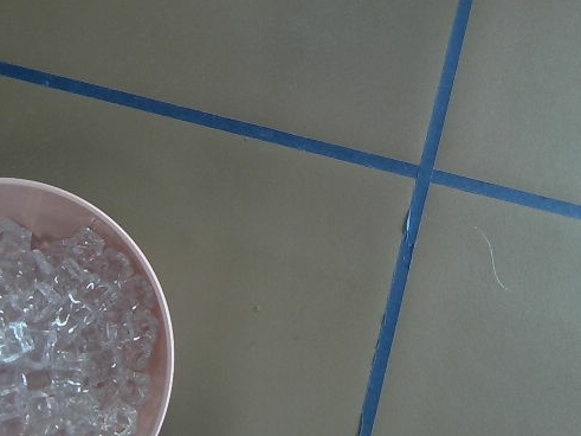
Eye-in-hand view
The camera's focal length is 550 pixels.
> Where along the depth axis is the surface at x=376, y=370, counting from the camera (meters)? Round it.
0.40 m.
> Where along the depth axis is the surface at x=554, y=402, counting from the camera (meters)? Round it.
0.40 m.
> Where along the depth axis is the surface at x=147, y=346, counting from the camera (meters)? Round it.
0.36 m.
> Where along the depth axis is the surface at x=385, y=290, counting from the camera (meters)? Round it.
0.40 m.
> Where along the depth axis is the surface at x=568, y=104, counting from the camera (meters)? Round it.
0.42 m.
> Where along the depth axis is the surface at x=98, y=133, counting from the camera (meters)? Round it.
0.40 m.
